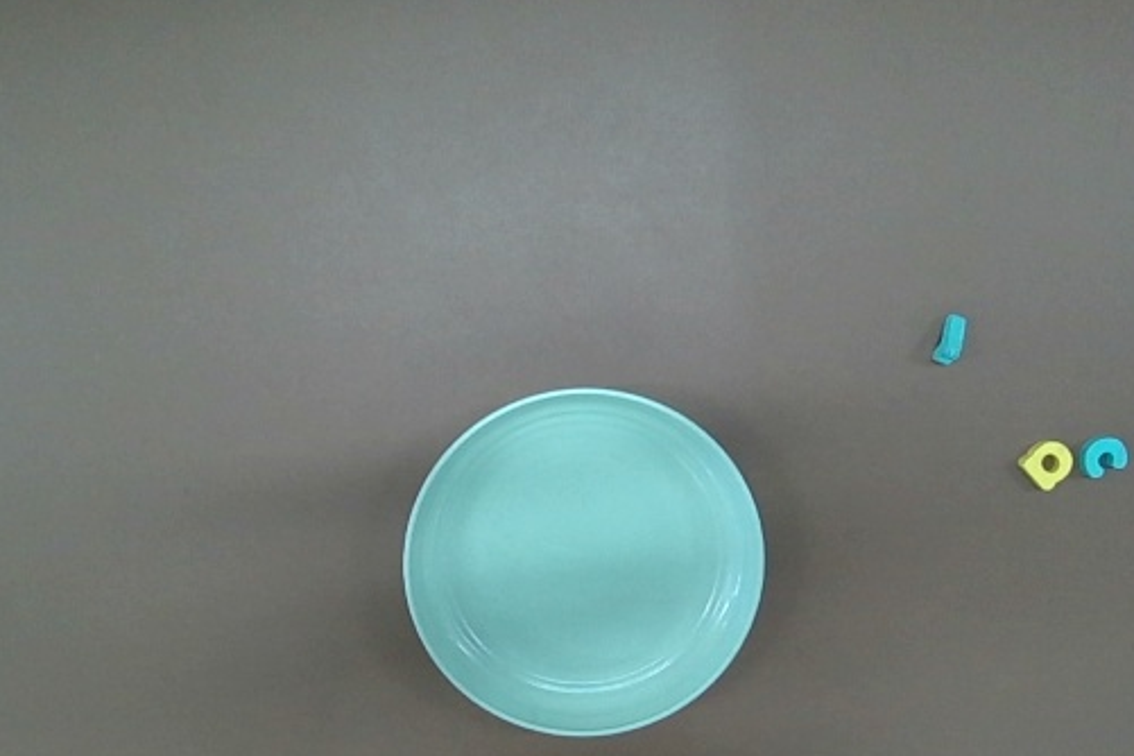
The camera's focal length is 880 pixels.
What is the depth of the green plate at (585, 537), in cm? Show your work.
Actual size ~ 19.6 cm
Edge pixels: (404, 562), (763, 562)
Size in pixels = 763 - 404 = 359 px
Depth = focal length * actual size / size in pixels = 880 * 19.6 / 359 = 48.0 cm
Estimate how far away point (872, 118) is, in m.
0.463
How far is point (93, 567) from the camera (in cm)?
49.4
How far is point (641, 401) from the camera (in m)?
0.462
